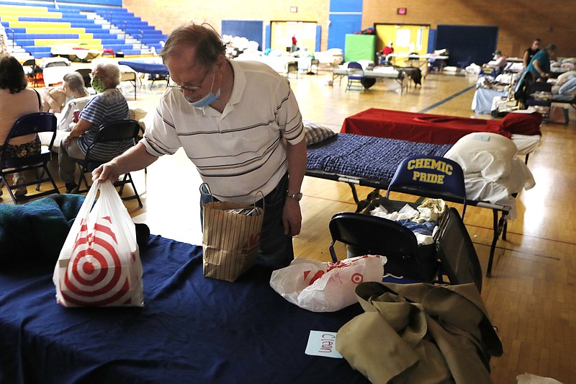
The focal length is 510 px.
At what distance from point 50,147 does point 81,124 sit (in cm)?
39

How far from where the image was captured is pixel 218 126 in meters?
1.77

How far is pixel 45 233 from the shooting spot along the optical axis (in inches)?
68.2

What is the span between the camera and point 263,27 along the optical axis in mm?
22953

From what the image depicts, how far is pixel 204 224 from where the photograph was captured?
65.4 inches

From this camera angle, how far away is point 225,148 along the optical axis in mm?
1811

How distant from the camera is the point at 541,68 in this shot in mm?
9586

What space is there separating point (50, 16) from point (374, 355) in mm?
22208

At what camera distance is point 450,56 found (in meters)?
20.3

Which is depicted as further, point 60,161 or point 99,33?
point 99,33

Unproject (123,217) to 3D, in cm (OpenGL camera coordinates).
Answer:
(-51, -8, -157)

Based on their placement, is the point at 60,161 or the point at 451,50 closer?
the point at 60,161

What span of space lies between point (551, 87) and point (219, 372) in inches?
387

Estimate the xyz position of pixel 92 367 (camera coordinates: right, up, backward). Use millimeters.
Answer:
(-493, -442, -1285)

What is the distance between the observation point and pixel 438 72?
1952 centimetres

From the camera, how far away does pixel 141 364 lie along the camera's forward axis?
1.28m

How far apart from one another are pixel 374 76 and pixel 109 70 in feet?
30.7

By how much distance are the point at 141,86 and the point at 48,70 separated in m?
3.12

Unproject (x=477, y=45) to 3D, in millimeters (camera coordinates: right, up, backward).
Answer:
(7302, 5675, -19672)

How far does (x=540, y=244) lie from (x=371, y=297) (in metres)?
2.95

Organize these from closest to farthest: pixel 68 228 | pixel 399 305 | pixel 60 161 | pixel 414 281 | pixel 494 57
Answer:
pixel 399 305
pixel 68 228
pixel 414 281
pixel 60 161
pixel 494 57

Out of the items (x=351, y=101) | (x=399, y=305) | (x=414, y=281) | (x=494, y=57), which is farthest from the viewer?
(x=494, y=57)

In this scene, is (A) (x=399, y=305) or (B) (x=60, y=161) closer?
(A) (x=399, y=305)
